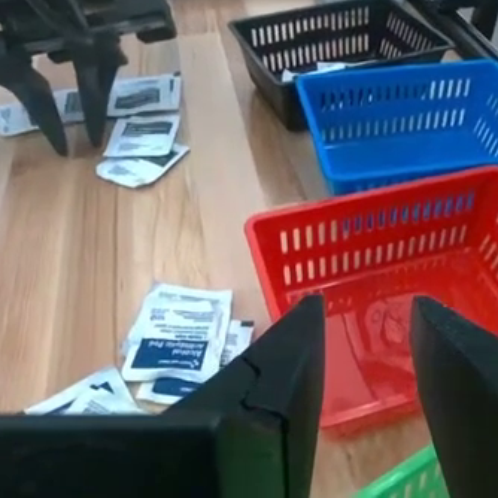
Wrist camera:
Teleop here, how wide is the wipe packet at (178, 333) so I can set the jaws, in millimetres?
Roughly 51 millimetres.
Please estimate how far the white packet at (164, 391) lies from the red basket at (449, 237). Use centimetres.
About 18.1 centimetres, straight-line.
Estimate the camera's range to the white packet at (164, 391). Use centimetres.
Approximately 23.7 centimetres.
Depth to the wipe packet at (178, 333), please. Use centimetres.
Around 25.7 centimetres.
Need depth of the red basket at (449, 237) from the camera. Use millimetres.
The camera is 294 millimetres from the red basket at (449, 237).
